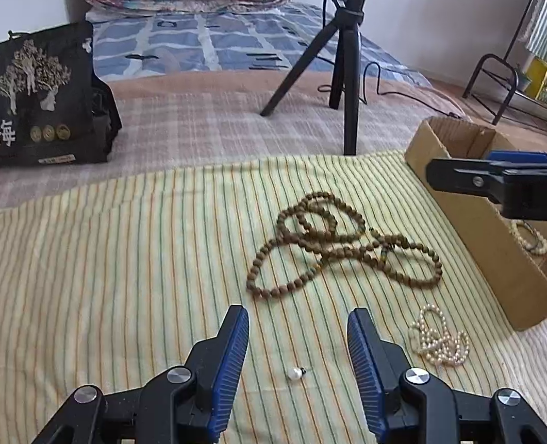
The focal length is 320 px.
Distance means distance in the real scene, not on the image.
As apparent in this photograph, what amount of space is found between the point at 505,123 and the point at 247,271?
2115mm

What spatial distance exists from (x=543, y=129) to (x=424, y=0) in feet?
4.974

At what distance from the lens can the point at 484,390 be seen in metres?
0.184

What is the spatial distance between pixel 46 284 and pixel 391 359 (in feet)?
0.785

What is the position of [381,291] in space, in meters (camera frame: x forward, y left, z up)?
(0.238, -0.086, -0.055)

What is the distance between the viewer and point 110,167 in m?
0.294

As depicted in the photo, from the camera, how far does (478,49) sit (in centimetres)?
164.5

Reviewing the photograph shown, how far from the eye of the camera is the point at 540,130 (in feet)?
5.802

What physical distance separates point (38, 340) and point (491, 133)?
0.564 metres

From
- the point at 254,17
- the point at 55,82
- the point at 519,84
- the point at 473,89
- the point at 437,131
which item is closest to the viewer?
the point at 55,82

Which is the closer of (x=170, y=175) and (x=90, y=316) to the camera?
(x=90, y=316)

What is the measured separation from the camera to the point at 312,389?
181 millimetres

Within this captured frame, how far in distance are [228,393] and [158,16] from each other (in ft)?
3.538

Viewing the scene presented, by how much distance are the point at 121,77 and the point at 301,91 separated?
306 millimetres

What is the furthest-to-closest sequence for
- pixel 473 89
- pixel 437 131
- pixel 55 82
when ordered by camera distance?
pixel 473 89 → pixel 437 131 → pixel 55 82

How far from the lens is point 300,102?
443 millimetres

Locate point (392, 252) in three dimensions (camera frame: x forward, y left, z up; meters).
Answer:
(0.268, -0.106, -0.026)

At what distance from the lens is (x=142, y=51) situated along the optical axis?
554 millimetres

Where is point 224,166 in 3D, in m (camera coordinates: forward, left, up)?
(0.306, 0.049, 0.054)

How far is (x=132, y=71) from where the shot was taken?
0.476 m

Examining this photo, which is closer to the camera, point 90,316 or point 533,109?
point 90,316

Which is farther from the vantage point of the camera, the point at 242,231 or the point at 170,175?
the point at 170,175

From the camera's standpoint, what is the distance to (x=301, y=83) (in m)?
0.486
